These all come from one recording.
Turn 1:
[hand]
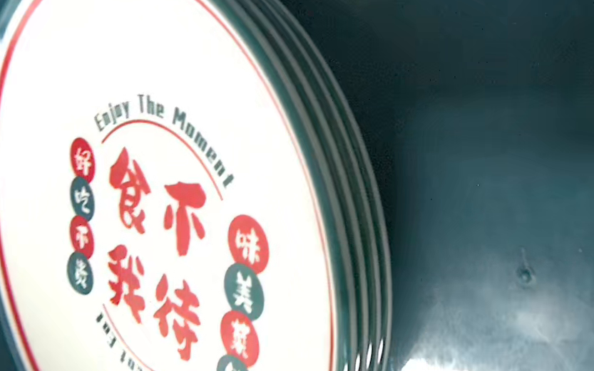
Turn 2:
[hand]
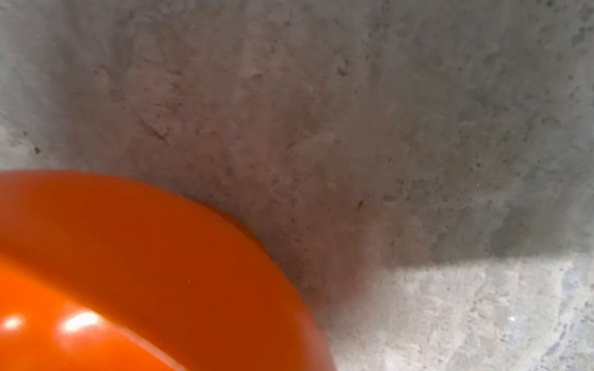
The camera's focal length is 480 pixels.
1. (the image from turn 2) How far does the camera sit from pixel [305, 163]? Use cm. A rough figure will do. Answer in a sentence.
Pixel [305, 163] is at a depth of 11cm.
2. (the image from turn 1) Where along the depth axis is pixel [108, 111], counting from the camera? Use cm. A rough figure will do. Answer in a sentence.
Seen from the camera, pixel [108, 111] lies at a depth of 19cm.
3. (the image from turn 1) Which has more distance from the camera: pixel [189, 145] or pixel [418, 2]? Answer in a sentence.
Seen from the camera, of pixel [418, 2] and pixel [189, 145] the further one is pixel [189, 145].
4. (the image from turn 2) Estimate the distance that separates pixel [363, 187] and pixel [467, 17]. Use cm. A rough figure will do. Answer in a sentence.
Measured point to point, pixel [363, 187] and pixel [467, 17] are 4cm apart.
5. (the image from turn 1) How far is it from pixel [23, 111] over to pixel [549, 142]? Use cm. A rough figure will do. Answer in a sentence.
A string stretched from pixel [23, 111] to pixel [549, 142] would measure 21cm.
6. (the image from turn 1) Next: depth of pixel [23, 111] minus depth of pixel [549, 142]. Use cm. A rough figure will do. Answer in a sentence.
The front-to-back separation from pixel [549, 142] back to pixel [23, 111] is 9cm.
